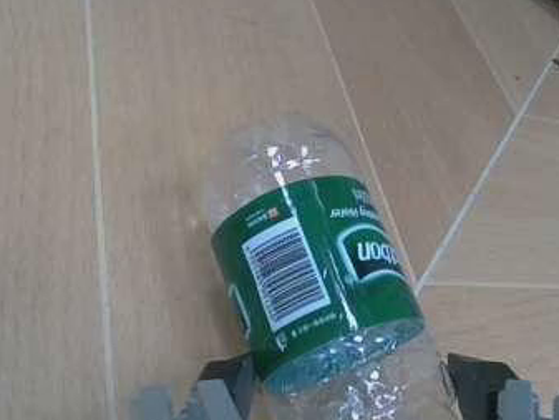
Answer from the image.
Width-wise, the green label at 306,254 comes in at 54 mm.
Measured from the camera, the green label at 306,254 is 198 mm away.
